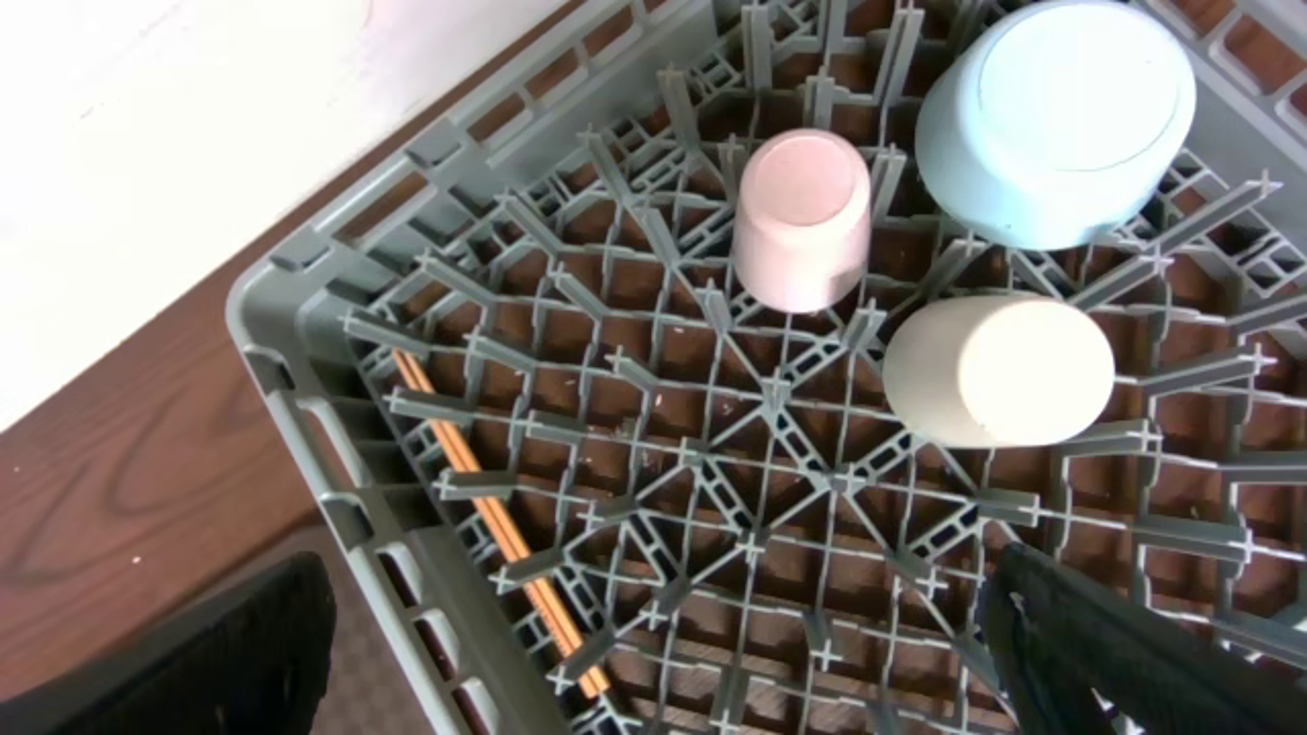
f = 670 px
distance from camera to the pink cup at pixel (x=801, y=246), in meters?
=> 0.296 m, roughly.
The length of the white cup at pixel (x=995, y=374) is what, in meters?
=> Maybe 0.103 m.
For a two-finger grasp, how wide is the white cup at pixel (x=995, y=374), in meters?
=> Looks like 0.058 m.
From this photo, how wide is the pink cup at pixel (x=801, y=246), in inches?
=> 2.4 in, roughly.
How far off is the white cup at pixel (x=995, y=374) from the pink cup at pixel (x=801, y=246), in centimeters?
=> I'd say 9.7 cm.
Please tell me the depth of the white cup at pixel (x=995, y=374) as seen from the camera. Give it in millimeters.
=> About 252 mm.
